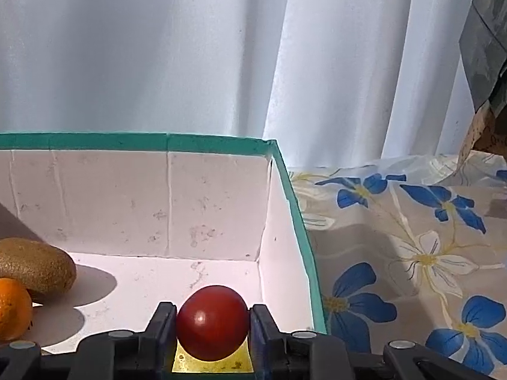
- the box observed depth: 13.7 inches.
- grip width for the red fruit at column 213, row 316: 0.9 inches.
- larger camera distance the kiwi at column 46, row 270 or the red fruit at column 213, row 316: The kiwi.
